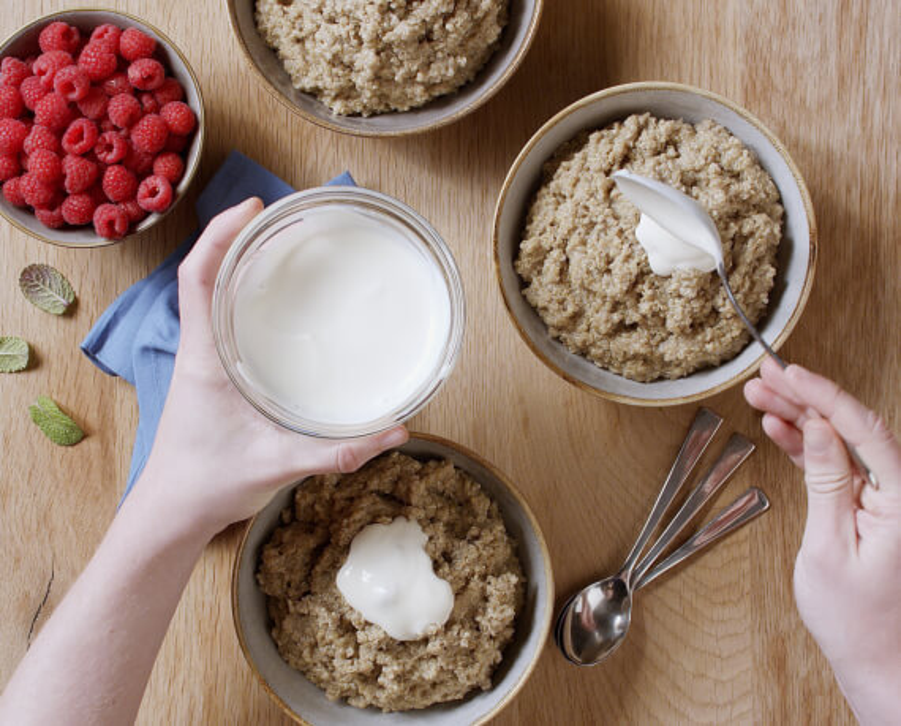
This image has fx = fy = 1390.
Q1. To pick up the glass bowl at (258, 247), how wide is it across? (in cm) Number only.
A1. 11.3

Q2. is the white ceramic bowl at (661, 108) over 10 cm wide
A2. yes

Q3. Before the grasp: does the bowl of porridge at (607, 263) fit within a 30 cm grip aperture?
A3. yes

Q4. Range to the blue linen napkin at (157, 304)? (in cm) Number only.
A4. 72.7

